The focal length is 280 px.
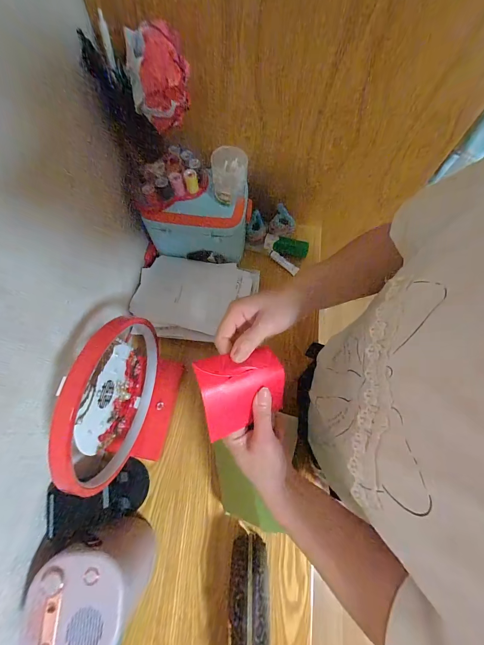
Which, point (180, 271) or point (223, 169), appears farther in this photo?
point (180, 271)

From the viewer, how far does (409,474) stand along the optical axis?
21.3 centimetres

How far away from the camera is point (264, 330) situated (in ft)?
0.964

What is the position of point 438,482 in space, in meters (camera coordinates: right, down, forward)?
(0.136, 0.111, 0.192)

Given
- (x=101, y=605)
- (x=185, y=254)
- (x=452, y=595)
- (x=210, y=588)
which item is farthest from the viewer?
(x=185, y=254)

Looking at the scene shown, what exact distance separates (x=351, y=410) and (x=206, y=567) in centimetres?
42.0

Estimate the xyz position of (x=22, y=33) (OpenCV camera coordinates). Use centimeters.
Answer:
(-29.3, -38.5, 37.0)

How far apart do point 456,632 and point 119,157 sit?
689 mm

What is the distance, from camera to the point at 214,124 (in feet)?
1.640

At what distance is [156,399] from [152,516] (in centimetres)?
20.4

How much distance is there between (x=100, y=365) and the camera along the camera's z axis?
14.35 inches

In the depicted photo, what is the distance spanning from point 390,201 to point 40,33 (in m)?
0.669

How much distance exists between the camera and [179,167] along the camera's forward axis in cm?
51.7

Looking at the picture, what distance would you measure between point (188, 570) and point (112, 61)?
796mm

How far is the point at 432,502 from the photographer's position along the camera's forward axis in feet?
0.635

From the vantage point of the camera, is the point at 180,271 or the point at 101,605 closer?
the point at 101,605

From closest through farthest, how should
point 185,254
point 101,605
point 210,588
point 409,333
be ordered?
1. point 409,333
2. point 101,605
3. point 210,588
4. point 185,254

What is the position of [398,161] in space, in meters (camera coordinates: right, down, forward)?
(0.301, -0.311, 0.535)

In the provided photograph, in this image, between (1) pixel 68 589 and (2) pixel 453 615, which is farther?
(1) pixel 68 589

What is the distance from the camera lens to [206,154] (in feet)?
1.653

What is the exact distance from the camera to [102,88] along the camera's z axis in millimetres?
412

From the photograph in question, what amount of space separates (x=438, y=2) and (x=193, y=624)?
870mm

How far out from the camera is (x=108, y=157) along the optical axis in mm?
498
